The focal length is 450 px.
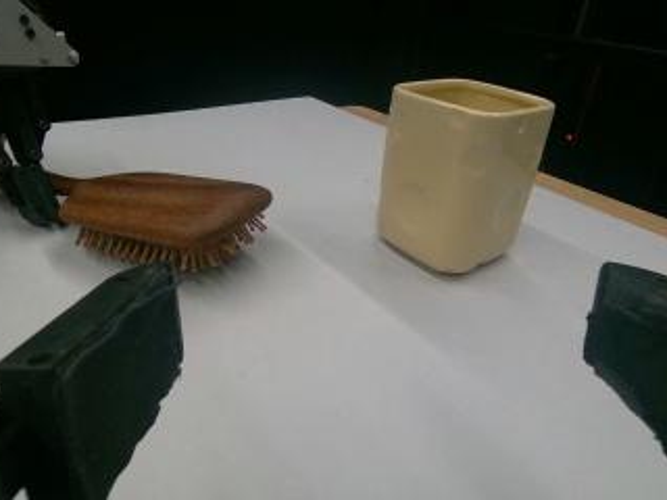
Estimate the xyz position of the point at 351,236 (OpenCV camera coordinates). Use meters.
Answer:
(0.014, -0.010, 0.343)

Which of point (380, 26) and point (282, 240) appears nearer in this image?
point (282, 240)

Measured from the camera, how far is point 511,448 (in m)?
0.192

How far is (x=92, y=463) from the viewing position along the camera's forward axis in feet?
0.205

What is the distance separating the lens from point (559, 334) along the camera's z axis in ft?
0.851

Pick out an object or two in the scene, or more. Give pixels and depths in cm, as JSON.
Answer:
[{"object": "cup", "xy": [463, 173], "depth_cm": 25.7}, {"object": "brush", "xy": [163, 213], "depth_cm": 26.8}]

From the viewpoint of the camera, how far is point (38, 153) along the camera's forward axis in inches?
12.67

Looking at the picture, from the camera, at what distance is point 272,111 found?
62.2 centimetres

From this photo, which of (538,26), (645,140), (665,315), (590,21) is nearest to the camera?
(665,315)

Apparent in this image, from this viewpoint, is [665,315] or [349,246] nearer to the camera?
[665,315]

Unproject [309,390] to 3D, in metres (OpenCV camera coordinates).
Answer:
(-0.011, 0.066, 0.214)

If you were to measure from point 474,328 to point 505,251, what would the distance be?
0.082m

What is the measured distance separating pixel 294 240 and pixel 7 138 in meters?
0.219

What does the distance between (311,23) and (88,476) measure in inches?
47.16

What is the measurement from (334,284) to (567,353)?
14.0cm

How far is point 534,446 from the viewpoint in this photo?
19.4 centimetres

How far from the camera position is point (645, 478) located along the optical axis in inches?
7.22

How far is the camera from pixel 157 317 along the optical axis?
7.7 cm
